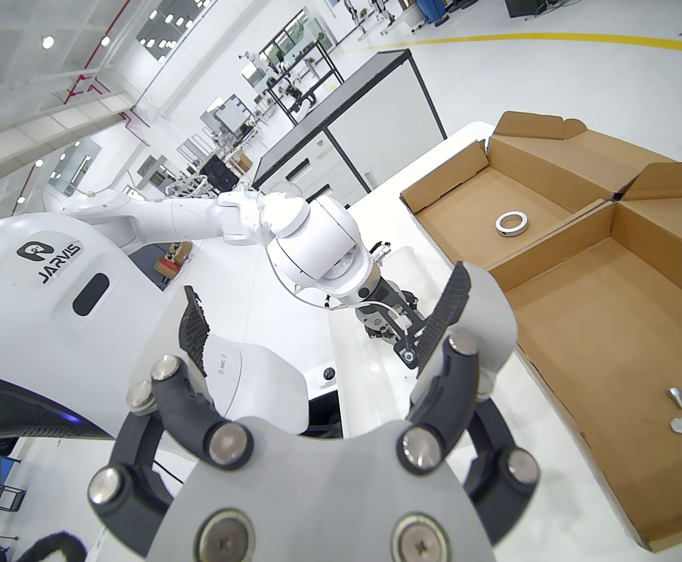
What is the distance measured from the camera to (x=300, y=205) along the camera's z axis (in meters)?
0.28

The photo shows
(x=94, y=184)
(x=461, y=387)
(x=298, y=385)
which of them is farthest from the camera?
(x=94, y=184)

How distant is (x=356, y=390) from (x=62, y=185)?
24.109ft

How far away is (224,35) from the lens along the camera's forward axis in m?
4.75

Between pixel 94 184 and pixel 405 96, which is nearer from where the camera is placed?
pixel 405 96

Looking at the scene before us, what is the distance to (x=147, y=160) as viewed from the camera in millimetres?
5558

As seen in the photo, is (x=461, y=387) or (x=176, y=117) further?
(x=176, y=117)

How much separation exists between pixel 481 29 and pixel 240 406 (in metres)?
4.75

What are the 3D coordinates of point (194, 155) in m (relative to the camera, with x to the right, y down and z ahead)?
(-2.813, -2.482, 5.421)

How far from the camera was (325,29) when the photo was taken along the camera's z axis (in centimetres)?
477.8

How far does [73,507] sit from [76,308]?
140.72 inches

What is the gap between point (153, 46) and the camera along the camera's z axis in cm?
481.9

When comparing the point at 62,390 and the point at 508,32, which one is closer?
the point at 62,390

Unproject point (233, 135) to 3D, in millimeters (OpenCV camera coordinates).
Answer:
(-1840, -2693, 5026)

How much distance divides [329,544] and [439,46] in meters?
5.10

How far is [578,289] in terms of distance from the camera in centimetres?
32.9

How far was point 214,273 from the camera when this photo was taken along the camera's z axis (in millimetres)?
4101

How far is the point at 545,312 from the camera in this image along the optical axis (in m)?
0.34

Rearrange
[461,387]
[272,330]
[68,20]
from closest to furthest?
1. [461,387]
2. [272,330]
3. [68,20]

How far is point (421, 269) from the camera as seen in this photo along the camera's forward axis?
49.9 cm

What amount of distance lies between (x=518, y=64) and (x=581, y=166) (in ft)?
8.81

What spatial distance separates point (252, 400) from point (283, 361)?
5.05 inches

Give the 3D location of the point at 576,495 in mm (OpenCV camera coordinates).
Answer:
(258, 229, 221)
